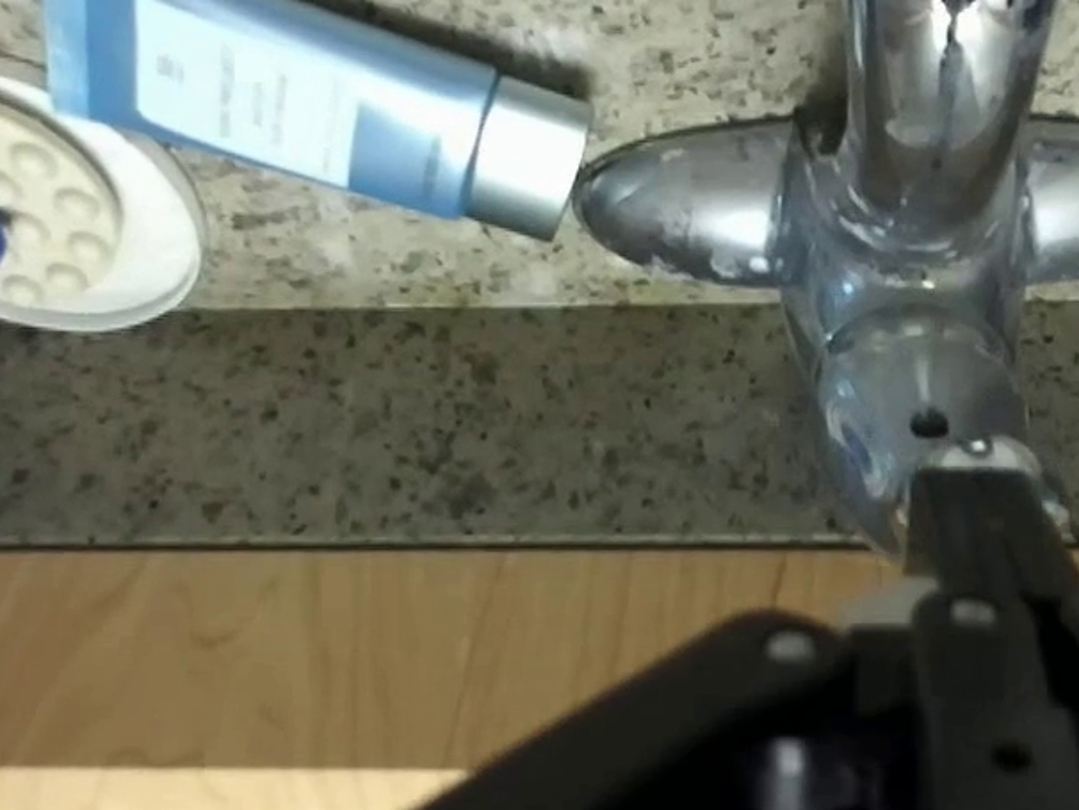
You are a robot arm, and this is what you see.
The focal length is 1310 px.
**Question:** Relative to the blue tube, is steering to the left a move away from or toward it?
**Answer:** Toward.

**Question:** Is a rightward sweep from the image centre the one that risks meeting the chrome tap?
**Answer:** Yes.

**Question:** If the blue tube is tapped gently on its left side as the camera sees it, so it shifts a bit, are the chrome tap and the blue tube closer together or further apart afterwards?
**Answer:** Closer together.

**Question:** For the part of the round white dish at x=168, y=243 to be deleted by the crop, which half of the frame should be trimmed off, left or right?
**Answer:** Left.

